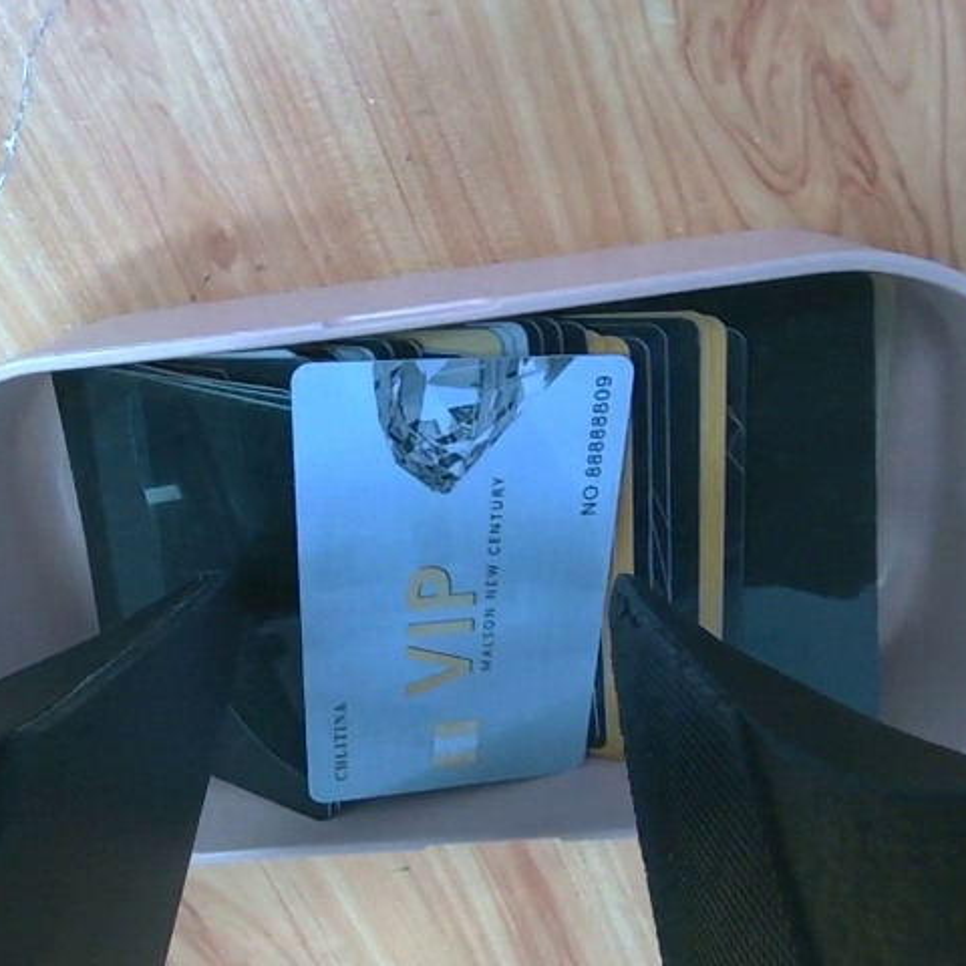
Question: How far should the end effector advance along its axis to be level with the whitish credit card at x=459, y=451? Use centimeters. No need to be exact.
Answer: That'd be 1 cm.

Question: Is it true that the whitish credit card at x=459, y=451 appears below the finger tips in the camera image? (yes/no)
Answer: No.

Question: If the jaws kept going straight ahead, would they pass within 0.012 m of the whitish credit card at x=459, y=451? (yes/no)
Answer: no

